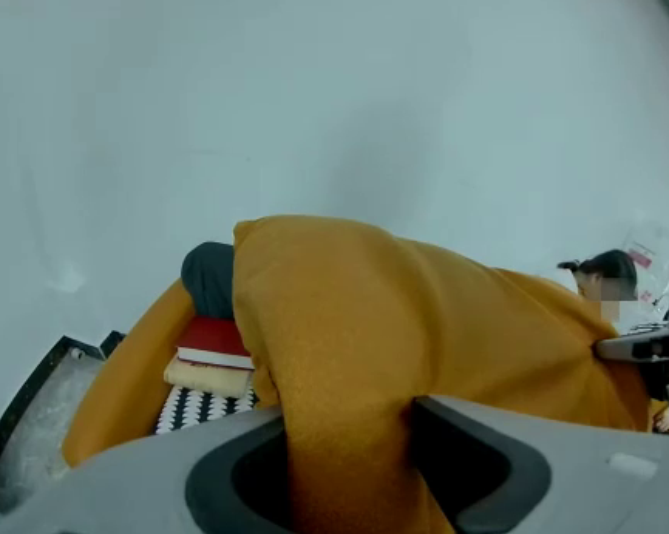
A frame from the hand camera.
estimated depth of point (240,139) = 24 inches
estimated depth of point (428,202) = 28 inches
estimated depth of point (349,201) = 28 inches
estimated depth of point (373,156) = 26 inches
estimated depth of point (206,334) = 25 inches
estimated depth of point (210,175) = 26 inches
